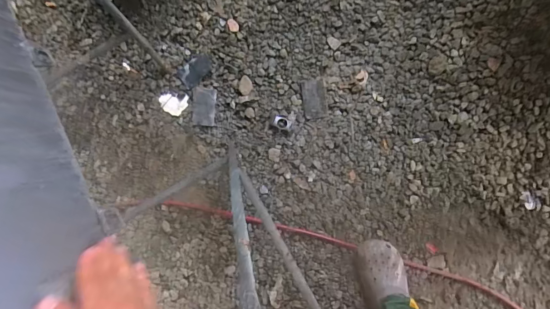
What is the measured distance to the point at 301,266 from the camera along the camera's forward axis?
1.08 meters

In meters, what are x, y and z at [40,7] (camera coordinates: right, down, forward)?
(-0.795, -0.497, 1.234)

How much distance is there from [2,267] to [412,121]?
0.99 meters

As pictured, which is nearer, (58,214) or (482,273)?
(58,214)

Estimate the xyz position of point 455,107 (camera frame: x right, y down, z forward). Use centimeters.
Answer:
(51.2, -13.4, 103.3)

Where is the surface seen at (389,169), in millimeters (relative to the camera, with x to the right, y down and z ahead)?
(333, 44, 1063)

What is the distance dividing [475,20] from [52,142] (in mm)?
1087

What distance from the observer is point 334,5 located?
1.09 m

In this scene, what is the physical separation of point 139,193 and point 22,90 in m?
0.78

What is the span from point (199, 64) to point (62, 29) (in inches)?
19.32

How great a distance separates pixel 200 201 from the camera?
1137 millimetres

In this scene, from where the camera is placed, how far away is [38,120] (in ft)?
1.39

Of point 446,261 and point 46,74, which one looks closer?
point 446,261

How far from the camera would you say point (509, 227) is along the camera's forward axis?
1.02 metres

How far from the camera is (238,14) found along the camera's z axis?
1.13 m

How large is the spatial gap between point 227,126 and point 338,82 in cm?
36.5

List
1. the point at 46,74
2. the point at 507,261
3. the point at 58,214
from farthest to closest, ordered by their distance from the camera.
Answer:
the point at 46,74
the point at 507,261
the point at 58,214

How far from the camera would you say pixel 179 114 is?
3.787ft

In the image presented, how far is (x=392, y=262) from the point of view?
101.6 centimetres

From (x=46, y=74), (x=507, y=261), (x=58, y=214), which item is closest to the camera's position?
(x=58, y=214)

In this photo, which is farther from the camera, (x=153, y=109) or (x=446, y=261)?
(x=153, y=109)

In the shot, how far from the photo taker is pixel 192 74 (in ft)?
3.75

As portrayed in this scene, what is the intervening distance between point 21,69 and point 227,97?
27.95 inches
